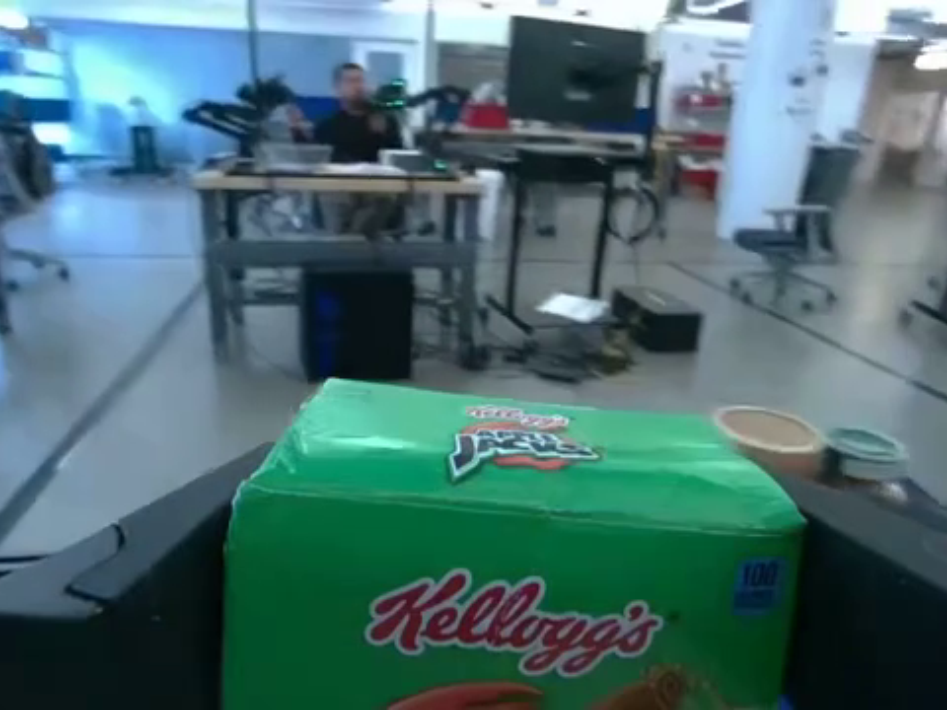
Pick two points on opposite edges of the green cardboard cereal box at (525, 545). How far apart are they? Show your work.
Real size ≈ 7.0 cm
Opposite edges: (227, 545), (800, 545)
Size in pixels = 800 - 227 = 573 px
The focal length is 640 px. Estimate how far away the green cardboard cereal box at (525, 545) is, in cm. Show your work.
Distance = focal length × real size / size in pixels = 640 × 7.0 / 573 = 7.8 cm
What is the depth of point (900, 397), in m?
2.817
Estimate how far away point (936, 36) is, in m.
4.846
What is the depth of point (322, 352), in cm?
275.3
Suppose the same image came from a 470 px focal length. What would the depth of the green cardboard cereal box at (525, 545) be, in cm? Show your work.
Distance = focal length × real size / size in pixels = 470 × 7.0 / 573 = 5.7 cm
